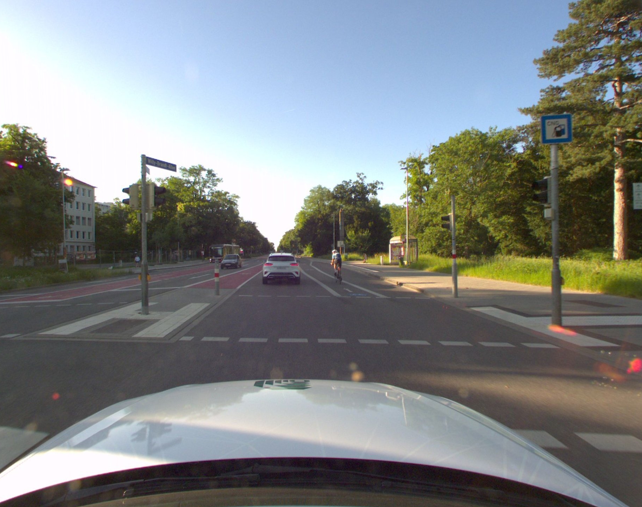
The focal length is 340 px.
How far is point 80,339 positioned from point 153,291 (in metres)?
7.64

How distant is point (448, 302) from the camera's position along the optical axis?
11073 mm

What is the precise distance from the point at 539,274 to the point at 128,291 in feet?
57.0

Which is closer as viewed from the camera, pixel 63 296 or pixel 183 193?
pixel 63 296

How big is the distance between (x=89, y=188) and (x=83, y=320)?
82.5 meters

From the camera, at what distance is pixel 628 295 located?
1150 cm

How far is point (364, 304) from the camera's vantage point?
400 inches

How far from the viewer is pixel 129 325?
668 centimetres

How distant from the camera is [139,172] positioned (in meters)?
7.92

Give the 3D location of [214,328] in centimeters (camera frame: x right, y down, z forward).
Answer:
(-220, 151, 669)

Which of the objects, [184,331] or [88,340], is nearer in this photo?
[88,340]

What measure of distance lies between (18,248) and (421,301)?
32.5 meters

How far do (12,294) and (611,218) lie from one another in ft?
178

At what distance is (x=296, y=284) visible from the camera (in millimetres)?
15768

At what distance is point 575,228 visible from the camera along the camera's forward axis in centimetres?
4494

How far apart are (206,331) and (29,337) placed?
319 cm

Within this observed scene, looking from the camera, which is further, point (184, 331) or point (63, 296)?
point (63, 296)

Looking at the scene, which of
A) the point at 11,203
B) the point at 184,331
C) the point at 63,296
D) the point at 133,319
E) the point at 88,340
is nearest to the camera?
the point at 88,340

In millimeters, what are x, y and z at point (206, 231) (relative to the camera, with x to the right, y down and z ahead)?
(-25165, -4637, 71259)

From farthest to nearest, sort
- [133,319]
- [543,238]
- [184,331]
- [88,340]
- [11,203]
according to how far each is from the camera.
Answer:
[543,238] → [11,203] → [133,319] → [184,331] → [88,340]

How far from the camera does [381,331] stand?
22.1 feet

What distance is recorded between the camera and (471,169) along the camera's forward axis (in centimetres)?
4842

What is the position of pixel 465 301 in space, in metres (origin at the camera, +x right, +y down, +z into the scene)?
(4.30, 1.46, 11.12)
